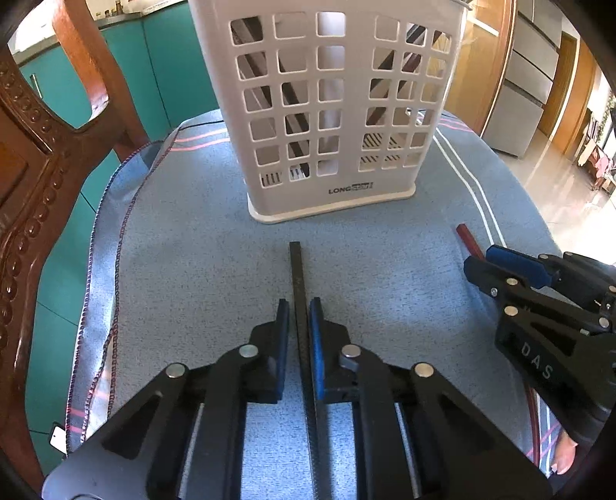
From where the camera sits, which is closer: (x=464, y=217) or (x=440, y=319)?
(x=440, y=319)

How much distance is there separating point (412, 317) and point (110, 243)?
23.1 centimetres

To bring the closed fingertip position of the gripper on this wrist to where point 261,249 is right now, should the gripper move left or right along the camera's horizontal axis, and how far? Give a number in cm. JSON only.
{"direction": "left", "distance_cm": 2.3}

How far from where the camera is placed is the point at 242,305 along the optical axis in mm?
130

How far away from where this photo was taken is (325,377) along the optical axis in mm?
69

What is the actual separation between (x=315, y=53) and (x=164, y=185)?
15.9cm

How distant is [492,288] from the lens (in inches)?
4.01

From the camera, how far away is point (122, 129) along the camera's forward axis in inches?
6.47

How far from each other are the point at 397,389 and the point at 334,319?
6.5cm

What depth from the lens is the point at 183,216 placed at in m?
0.16

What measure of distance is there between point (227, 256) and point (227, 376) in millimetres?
94

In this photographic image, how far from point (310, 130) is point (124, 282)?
149 millimetres

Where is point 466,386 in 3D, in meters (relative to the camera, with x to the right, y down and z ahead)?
(0.097, 0.079, 0.092)

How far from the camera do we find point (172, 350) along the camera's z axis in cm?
11.1

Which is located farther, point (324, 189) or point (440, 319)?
point (324, 189)

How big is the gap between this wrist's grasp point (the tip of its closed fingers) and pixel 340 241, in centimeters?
5.4

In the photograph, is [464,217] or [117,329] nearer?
[117,329]

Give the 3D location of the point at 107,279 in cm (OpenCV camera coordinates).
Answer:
(-14.9, 2.4, 14.0)

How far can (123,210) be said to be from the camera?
0.571 ft

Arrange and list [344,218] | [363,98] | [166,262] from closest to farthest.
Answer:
[363,98], [166,262], [344,218]

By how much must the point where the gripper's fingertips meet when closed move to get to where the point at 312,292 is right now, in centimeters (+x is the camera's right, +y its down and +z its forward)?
(0.8, -0.9, 0.4)

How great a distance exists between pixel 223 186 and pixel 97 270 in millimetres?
130

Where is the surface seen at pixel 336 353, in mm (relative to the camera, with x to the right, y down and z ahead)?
(14, 38, 79)

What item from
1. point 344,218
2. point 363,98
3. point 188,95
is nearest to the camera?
point 363,98

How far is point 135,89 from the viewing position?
0.67m

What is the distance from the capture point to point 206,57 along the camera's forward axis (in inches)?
2.81

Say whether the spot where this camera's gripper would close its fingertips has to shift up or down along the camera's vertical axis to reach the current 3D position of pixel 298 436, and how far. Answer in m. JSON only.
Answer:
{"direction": "down", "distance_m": 0.058}
